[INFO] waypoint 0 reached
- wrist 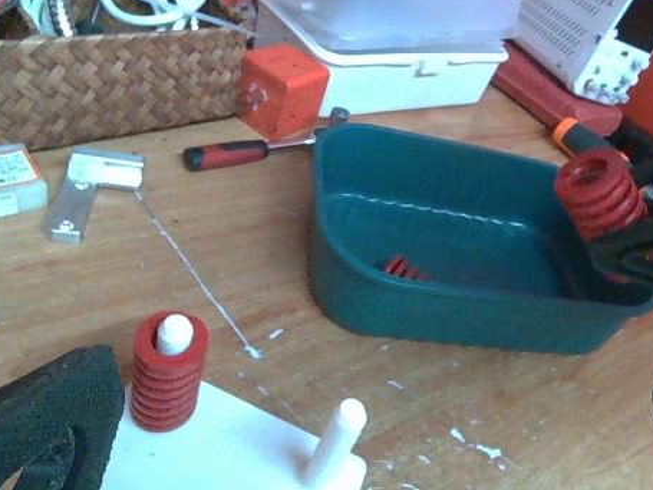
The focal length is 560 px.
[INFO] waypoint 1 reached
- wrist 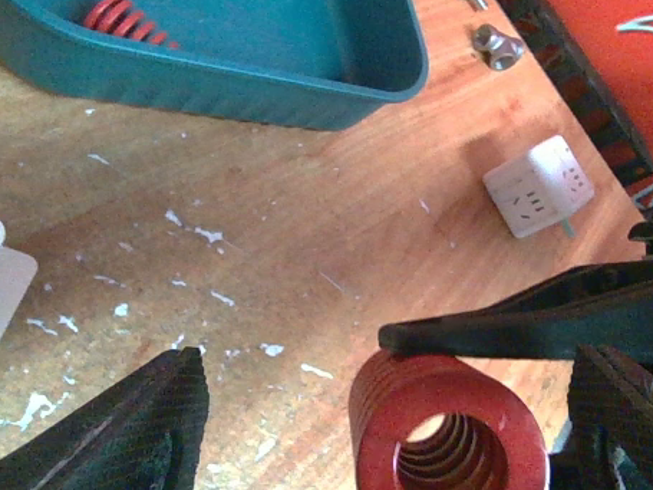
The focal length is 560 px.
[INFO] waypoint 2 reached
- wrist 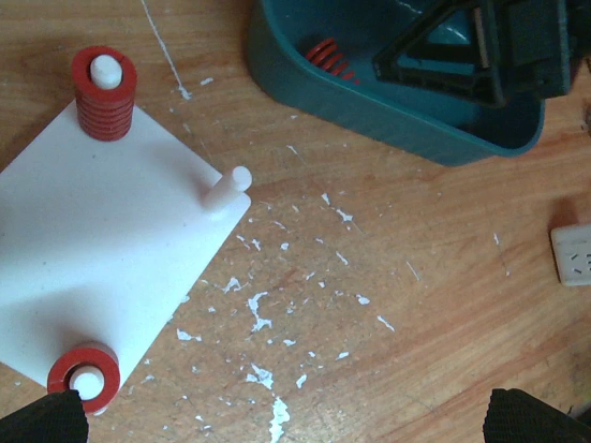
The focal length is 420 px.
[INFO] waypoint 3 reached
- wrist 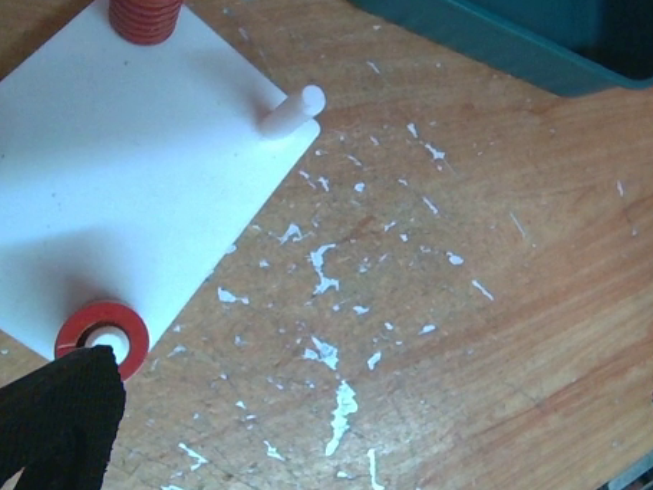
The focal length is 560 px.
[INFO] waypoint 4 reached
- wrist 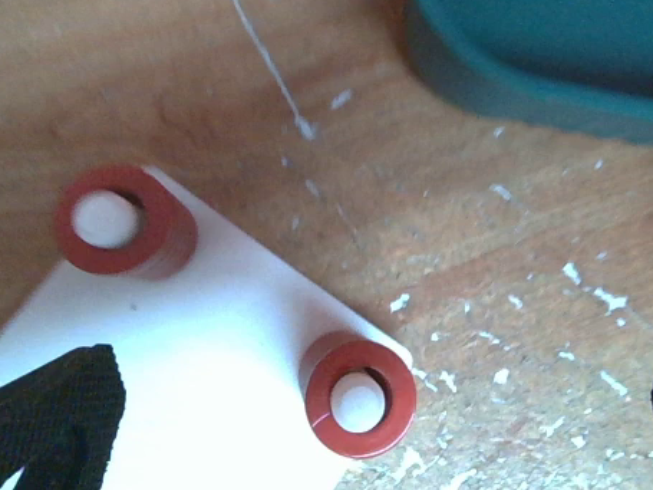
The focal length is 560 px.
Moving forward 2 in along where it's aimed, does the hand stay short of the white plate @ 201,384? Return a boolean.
True
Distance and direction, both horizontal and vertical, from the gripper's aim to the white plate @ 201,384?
Left: 2.5 in / down: 2.9 in.
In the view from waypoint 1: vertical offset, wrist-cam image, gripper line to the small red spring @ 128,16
Up: 0.9 in.
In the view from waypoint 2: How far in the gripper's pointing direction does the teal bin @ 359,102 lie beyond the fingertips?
Roughly 8.7 in.
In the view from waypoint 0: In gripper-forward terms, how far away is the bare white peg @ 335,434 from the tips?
Roughly 3.4 in.
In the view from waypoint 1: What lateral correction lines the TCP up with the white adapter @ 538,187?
Right: 4.4 in.
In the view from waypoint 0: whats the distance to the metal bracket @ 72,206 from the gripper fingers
Roughly 12.6 in.
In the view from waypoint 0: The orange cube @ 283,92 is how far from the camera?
Roughly 18.1 in.
